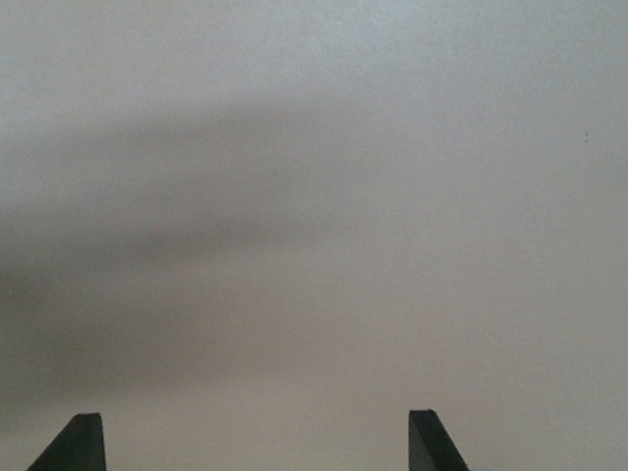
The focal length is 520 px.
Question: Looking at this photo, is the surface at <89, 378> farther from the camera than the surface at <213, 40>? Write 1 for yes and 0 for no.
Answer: 1

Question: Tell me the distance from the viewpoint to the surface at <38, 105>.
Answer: About 50.1cm

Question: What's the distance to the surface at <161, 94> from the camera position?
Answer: About 50.5cm

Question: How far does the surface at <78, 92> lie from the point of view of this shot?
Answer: About 50.0cm

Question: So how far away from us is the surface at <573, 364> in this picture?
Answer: About 63.0cm

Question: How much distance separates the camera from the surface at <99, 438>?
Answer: About 14.5cm

